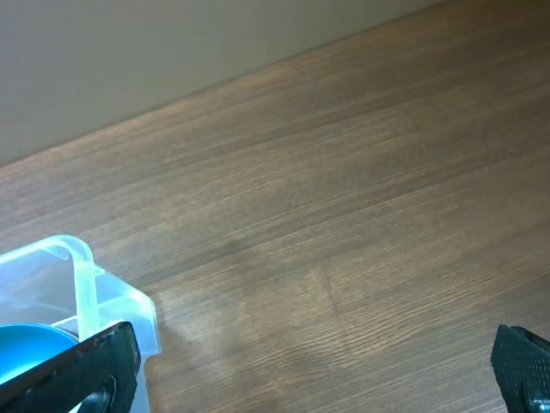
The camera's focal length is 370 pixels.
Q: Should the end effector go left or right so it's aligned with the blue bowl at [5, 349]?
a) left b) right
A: a
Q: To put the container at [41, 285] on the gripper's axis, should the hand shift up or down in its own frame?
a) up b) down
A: b
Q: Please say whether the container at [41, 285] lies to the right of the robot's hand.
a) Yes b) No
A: b
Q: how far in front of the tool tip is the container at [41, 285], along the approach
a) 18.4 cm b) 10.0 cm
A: a
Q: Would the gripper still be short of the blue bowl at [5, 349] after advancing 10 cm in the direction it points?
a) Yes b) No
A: a
